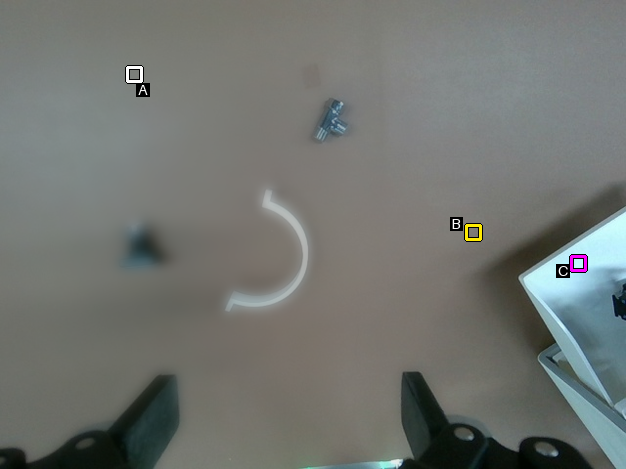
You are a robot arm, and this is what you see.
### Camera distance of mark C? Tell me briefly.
About 0.56 metres from the camera.

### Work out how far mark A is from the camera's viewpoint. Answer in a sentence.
I'd estimate 0.52 metres.

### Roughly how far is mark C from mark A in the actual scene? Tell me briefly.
Around 0.70 metres, point to point.

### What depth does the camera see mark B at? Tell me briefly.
Somewhere near 0.57 metres.

